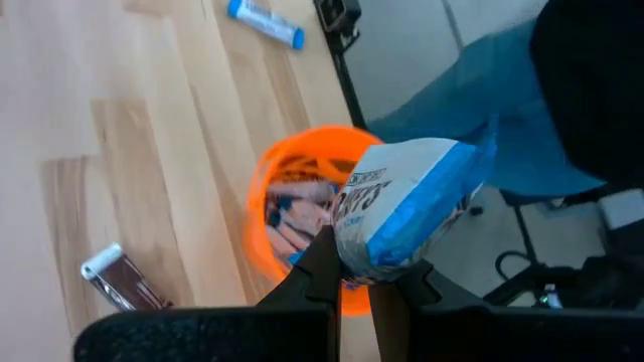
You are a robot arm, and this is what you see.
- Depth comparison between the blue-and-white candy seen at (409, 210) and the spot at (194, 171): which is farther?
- the spot at (194, 171)
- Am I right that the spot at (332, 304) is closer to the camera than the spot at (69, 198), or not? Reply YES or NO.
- YES
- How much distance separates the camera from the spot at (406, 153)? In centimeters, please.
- 8.6 centimetres
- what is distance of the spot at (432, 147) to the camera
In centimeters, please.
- 8.0 centimetres
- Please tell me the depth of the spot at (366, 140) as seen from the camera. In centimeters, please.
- 27.8 centimetres
